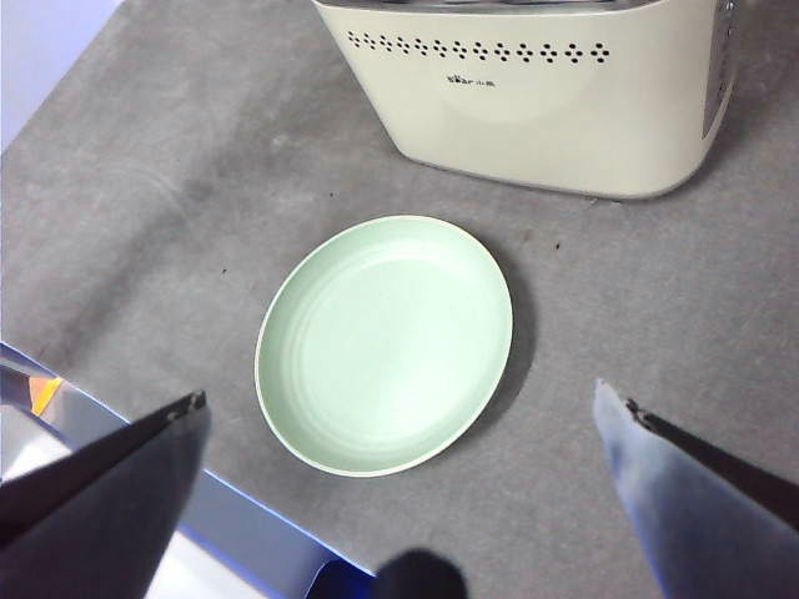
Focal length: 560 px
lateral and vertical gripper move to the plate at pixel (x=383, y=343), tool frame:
0.7 inches to the left, then 4.3 inches down
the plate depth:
16.4 inches
